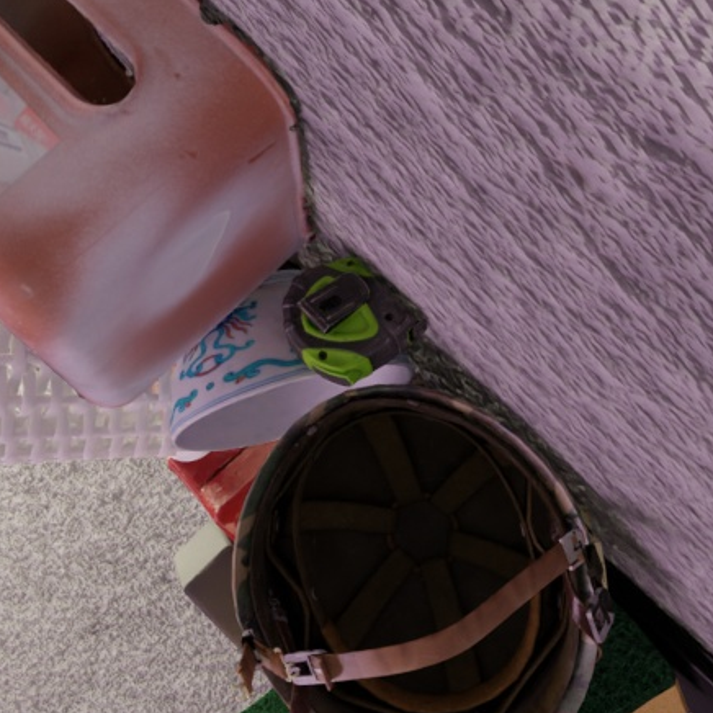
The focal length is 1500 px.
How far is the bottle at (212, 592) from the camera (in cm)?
109.3
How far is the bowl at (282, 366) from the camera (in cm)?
86.6
